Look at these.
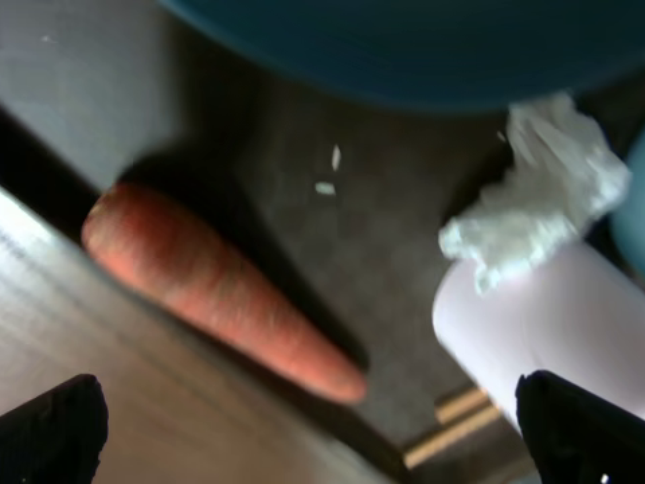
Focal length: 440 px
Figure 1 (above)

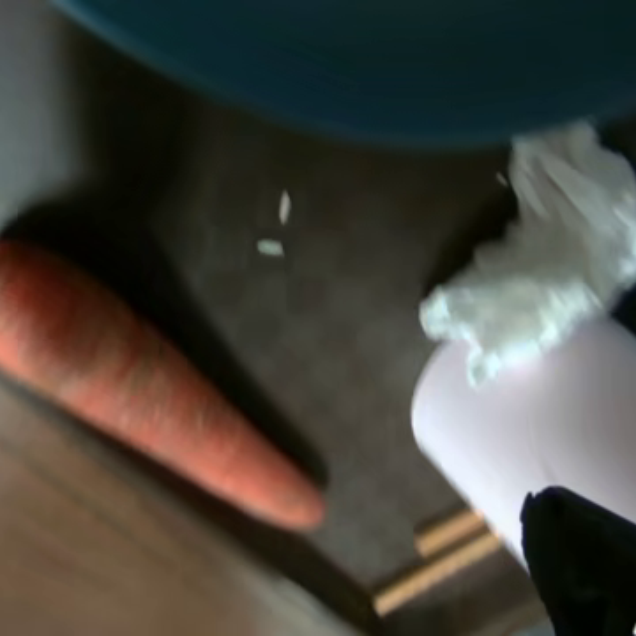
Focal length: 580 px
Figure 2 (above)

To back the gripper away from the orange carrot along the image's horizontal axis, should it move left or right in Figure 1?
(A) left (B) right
(B) right
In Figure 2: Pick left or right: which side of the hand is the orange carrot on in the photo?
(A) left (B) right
(A) left
